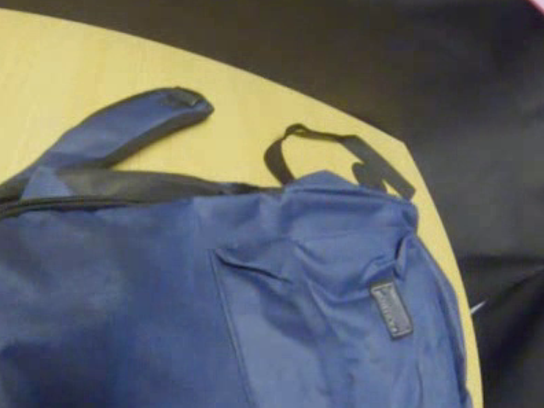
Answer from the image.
When you look at this photo, can you tell me which of the two, point 2,129 or point 272,15, is positioned farther away from the camera that took it?
Answer: point 272,15
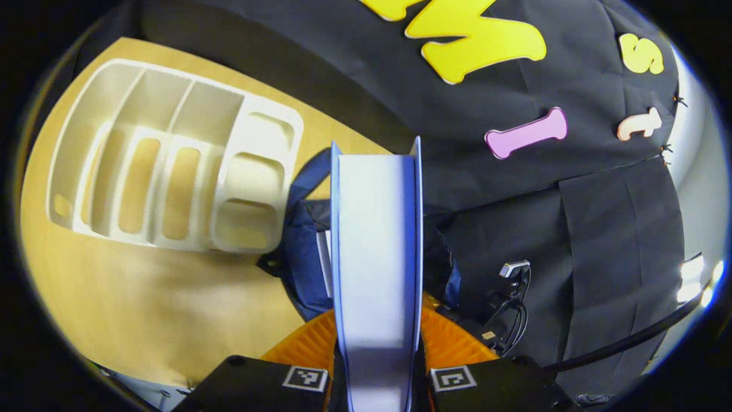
When you look at this photo, can you tell me which of the two, the pale book located at 376,265 or point 560,195, is positioned farther away from the camera that took it?
Answer: point 560,195
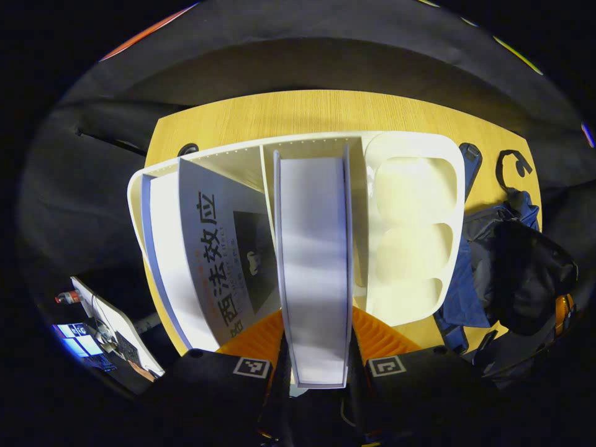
When you look at this photo, can you tell me which of the two, the wooden bench located at 323,112 or point 317,210, is positioned farther away from the camera that took it?
Answer: wooden bench located at 323,112
